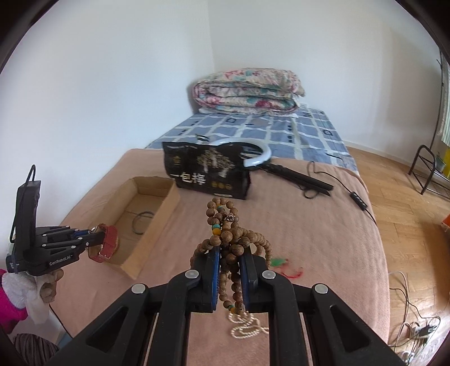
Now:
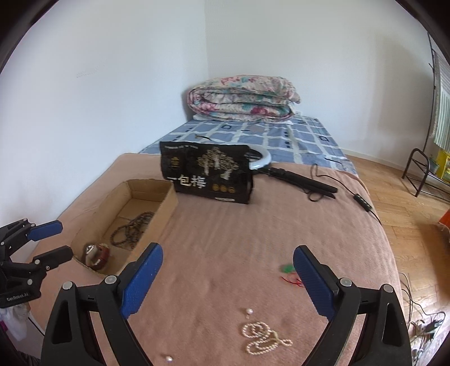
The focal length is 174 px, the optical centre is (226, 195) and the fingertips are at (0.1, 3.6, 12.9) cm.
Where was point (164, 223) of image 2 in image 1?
[167, 217]
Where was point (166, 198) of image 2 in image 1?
[168, 195]
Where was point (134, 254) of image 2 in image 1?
[139, 245]
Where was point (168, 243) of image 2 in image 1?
[169, 235]
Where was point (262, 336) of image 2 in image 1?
[246, 322]
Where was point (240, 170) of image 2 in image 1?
[236, 169]
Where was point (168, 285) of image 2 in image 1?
[168, 272]
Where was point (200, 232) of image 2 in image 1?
[198, 225]
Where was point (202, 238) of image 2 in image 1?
[200, 232]
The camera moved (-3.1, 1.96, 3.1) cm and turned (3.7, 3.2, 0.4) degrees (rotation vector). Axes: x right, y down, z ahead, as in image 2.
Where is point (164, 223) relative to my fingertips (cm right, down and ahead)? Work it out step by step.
Same point in image 1: (167, 217)
Lens distortion: too large to triangulate
Estimated depth ~ 35.6 cm
Right of the camera ~ -13.3 cm
Down from the camera ~ 6.0 cm
From the fingertips = (right, down, depth) - fingertips = (-13.3, 6.0, 35.6) - (0.1, 3.6, 12.9) = (-13.4, 2.4, 22.7) cm
Is that point where the fingertips would close? no
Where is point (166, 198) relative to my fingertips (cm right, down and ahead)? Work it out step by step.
Same point in image 1: (168, 195)
Lens distortion: small
Corrected for the turn = (168, 195) rotated by (-3.7, -3.2, -0.4) degrees = (157, 207)
Disparity in x = 157 - 166 = -9 px, too small to triangulate
Estimated depth ~ 34.9 cm
Right of the camera ~ -12.4 cm
Down from the camera ~ 0.6 cm
From the fingertips = (right, down, depth) - fingertips = (-12.4, 0.6, 34.9) - (0.1, 3.6, 12.9) = (-12.5, -3.0, 22.0) cm
Is that point where the fingertips would close? no
